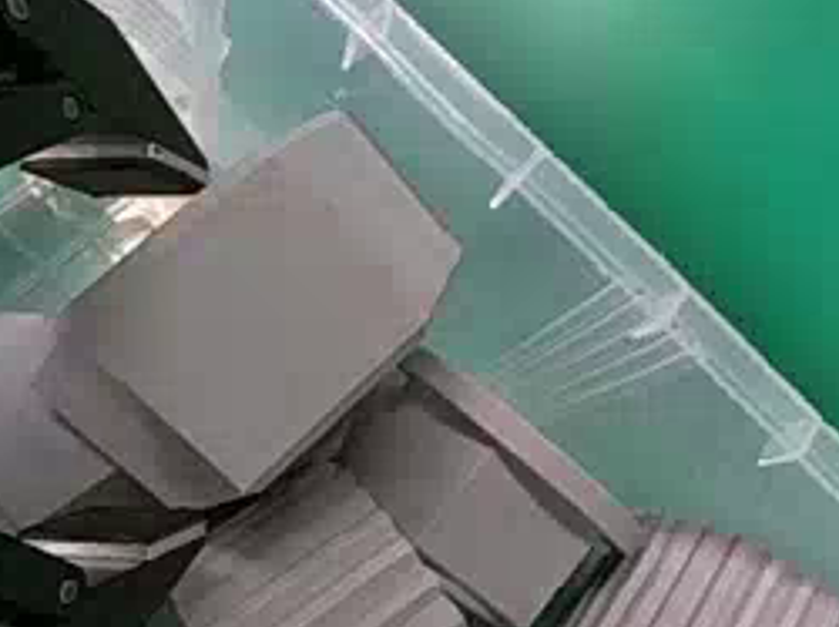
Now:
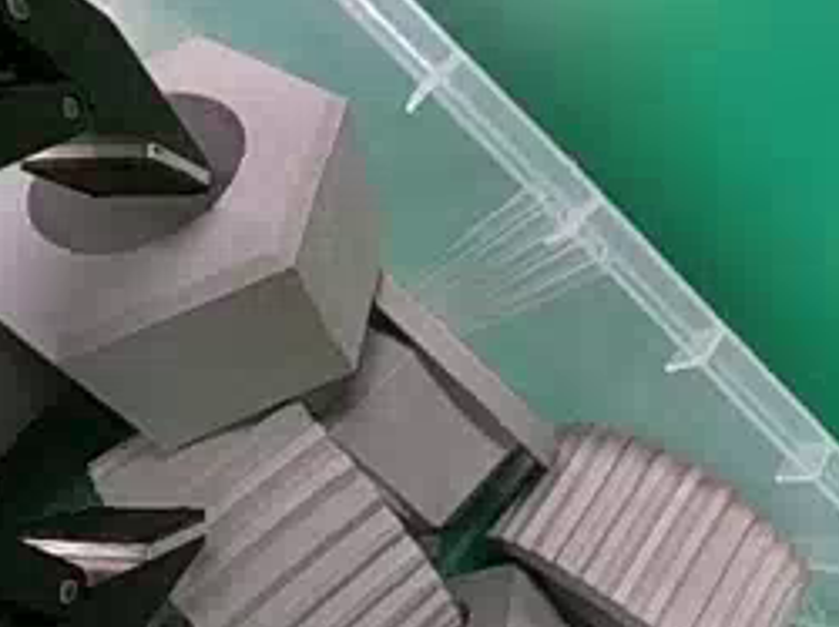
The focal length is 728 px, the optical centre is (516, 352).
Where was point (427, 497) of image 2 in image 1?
[508, 597]
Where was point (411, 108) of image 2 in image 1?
[496, 204]
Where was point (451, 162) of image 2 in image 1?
[532, 256]
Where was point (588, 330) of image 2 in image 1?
[673, 423]
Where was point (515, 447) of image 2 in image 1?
[596, 546]
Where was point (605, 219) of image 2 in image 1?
[696, 312]
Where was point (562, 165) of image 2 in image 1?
[650, 260]
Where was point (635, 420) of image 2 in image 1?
[721, 515]
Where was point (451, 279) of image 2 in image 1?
[523, 371]
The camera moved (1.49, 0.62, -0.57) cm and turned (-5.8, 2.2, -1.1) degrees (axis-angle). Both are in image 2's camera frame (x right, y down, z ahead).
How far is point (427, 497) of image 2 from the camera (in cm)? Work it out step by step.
In image 1: (508, 597)
Lens distortion: small
Without the rotation = (508, 597) rotated by (5.8, -2.2, 1.1) degrees = (477, 517)
Parallax in x = 477 − 427 = 50 px
Pixels from centre = 477 − 516 = -39 px
Depth = (focal length × move right − pixels from centre × move ahead) ÷ parallax = (728 × 1.49 − (-39) × (-0.57)) ÷ 50 = (1084.72 − 22.23) ÷ 50 = 1062.49 ÷ 50 = 21.2 cm
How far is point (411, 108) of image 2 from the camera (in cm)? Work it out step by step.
In image 1: (496, 204)
Lens distortion: small
Without the rotation = (496, 204) rotated by (5.8, -2.2, 1.1) degrees = (471, 124)
Parallax in x = 471 − 411 = 60 px
Pixels from centre = 471 − 516 = -45 px
Depth = (focal length × move right − pixels from centre × move ahead) ÷ parallax = (728 × 1.49 − (-45) × (-0.57)) ÷ 60 = (1084.72 − 25.65) ÷ 60 = 1059.07 ÷ 60 = 17.7 cm
